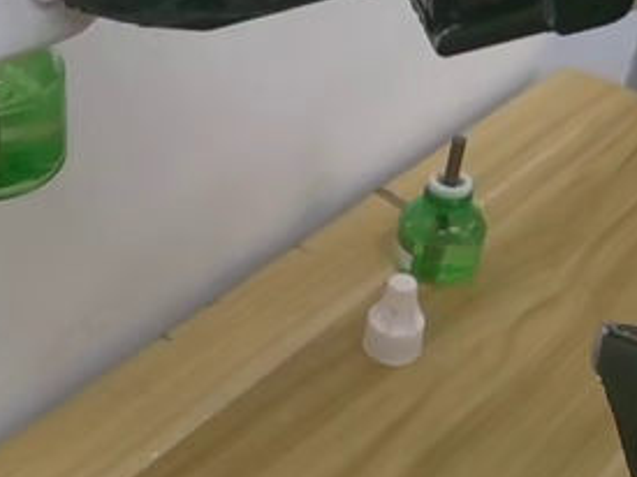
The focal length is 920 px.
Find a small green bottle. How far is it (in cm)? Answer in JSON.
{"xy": [441, 225], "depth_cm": 47.0}
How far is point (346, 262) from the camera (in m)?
0.498
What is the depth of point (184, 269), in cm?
44.7
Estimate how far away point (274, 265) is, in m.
0.496
